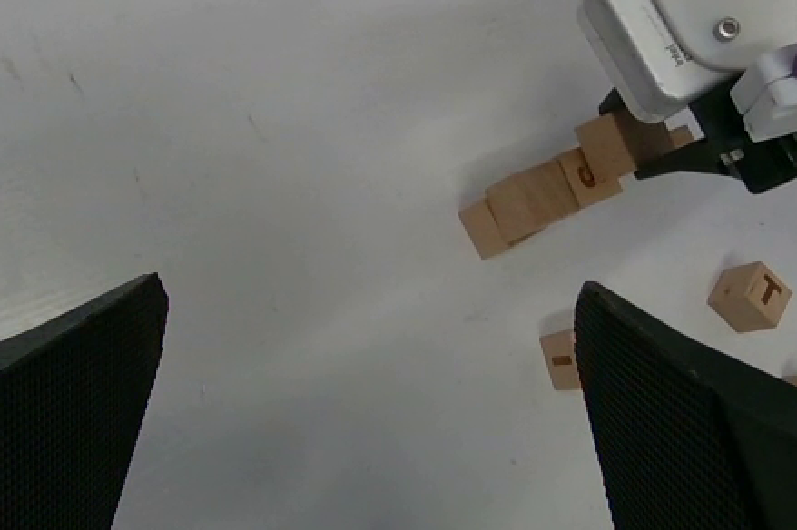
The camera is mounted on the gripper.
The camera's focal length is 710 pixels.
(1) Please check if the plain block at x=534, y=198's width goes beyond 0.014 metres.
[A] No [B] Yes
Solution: B
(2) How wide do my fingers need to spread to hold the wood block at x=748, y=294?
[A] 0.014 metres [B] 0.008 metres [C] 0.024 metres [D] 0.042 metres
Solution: D
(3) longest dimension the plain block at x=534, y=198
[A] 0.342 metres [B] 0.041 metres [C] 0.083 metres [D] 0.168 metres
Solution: B
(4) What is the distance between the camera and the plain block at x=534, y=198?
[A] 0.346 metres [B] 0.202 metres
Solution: A
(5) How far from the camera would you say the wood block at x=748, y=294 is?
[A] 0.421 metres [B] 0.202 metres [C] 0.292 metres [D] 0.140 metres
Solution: A
